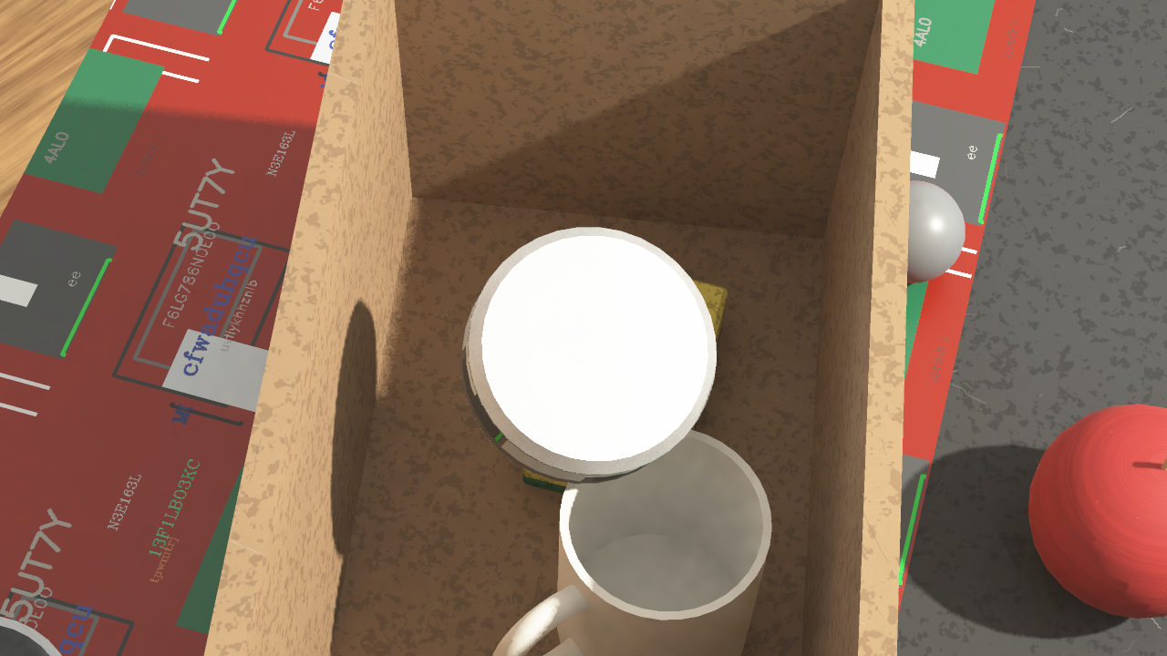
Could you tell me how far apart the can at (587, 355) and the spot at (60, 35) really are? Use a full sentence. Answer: From the can at (587, 355) to the spot at (60, 35) it is 1501 millimeters.
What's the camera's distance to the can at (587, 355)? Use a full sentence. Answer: The depth of the can at (587, 355) is 667 millimeters.
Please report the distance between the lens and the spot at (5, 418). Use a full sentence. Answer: The spot at (5, 418) lies at roughly 804 millimeters from the camera.
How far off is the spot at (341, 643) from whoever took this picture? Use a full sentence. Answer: In this image, the depth of the spot at (341, 643) is roughly 756 millimeters.
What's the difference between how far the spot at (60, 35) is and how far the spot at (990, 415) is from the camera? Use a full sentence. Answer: With the spot at (990, 415) set to zero depth, the spot at (60, 35) sits at 1219 millimeters.
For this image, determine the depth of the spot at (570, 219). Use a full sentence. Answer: From the lens, the spot at (570, 219) is about 855 millimeters away.
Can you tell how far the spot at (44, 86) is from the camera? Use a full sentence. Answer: Along the camera's viewing axis, the spot at (44, 86) is 2003 millimeters out.
